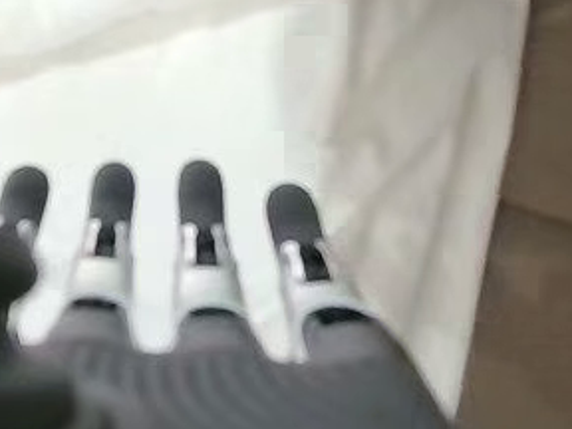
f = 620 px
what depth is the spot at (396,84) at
38.3 centimeters
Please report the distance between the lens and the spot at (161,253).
40.5 centimeters
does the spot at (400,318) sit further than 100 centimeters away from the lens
no
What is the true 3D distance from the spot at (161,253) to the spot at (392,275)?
13.7 centimeters
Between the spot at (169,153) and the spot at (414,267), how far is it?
15.9 centimeters
